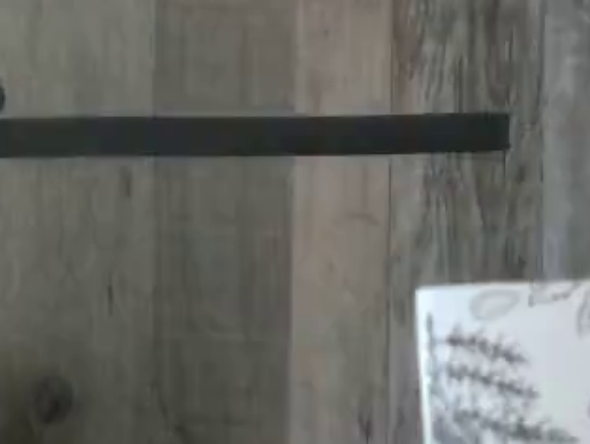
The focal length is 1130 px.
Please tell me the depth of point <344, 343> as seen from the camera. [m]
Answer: It's about 0.53m away.
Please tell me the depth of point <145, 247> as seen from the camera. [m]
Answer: It's about 0.54m away.
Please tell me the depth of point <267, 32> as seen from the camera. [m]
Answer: It's about 0.55m away.
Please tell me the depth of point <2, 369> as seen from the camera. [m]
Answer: It's about 0.54m away.
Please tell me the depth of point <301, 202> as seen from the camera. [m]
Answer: It's about 0.54m away.
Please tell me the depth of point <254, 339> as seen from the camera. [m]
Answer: It's about 0.53m away.
